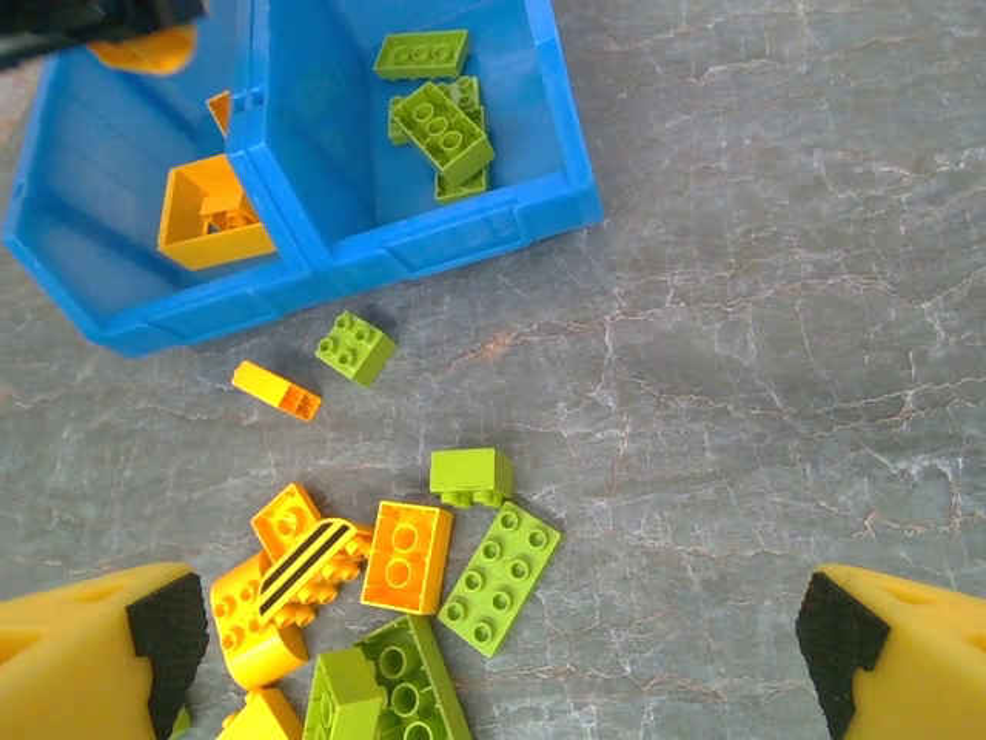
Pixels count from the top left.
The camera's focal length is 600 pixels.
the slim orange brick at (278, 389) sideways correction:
left: 0.121 meters
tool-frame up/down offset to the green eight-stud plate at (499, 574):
down: 0.137 meters
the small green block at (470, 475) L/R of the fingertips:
left
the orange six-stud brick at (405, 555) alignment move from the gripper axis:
left: 0.045 meters / down: 0.134 meters
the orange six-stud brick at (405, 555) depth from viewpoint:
0.285 meters
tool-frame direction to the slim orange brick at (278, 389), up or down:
down
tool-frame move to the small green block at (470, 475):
left: 0.014 meters / down: 0.095 meters / forward: 0.159 meters
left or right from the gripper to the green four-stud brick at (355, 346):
left
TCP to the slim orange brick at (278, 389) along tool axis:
0.220 meters
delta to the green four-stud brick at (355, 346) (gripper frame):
left: 0.081 meters / down: 0.066 meters / forward: 0.240 meters
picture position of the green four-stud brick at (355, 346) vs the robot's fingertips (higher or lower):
higher
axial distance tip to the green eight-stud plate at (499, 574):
0.140 meters
